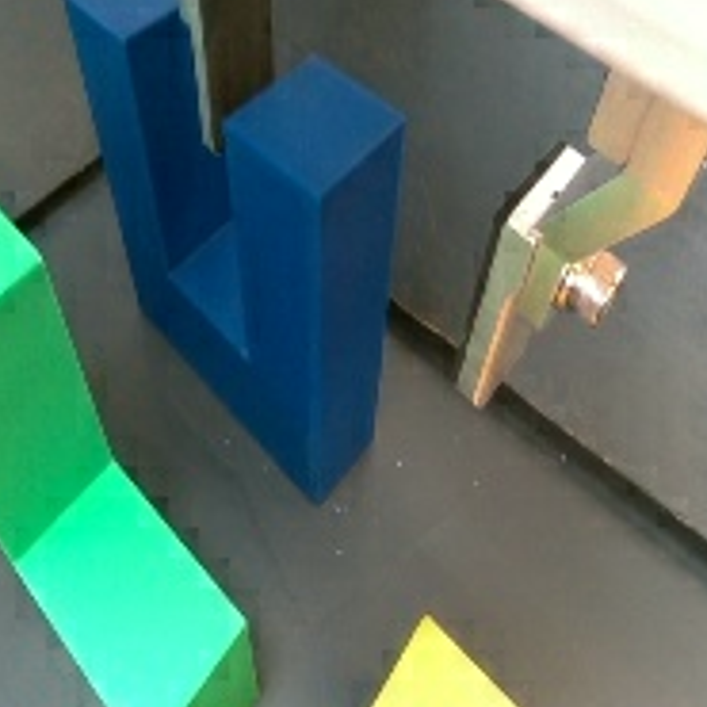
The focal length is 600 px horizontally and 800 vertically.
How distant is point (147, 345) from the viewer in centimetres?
22.9

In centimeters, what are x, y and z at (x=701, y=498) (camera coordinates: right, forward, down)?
(10.8, 19.3, 3.4)

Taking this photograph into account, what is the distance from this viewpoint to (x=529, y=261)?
11.1 cm

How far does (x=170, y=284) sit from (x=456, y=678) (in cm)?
13.0

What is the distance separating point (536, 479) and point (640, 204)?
0.408 feet

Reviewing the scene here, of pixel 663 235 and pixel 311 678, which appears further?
pixel 663 235

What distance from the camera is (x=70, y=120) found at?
26.5cm

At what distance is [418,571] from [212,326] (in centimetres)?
8.9

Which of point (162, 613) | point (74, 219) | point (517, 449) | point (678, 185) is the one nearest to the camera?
point (678, 185)

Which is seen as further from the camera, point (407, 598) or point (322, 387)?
point (407, 598)

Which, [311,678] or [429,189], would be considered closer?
[311,678]

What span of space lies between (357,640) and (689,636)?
0.101 meters

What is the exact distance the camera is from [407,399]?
0.224 meters

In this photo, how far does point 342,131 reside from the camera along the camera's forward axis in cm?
13.5

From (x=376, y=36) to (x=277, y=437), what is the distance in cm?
13.0

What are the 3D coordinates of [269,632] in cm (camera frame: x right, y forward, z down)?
(-2.5, 17.9, 6.3)

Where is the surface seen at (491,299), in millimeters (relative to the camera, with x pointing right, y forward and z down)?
(27, 120, -8)

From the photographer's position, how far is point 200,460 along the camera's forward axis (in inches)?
8.13

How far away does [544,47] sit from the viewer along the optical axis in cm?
21.6

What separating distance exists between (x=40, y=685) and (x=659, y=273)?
0.213 metres

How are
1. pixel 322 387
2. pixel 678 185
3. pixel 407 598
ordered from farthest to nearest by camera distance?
pixel 407 598 > pixel 322 387 > pixel 678 185

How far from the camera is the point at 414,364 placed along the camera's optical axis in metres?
0.232

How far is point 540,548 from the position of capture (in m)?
0.199
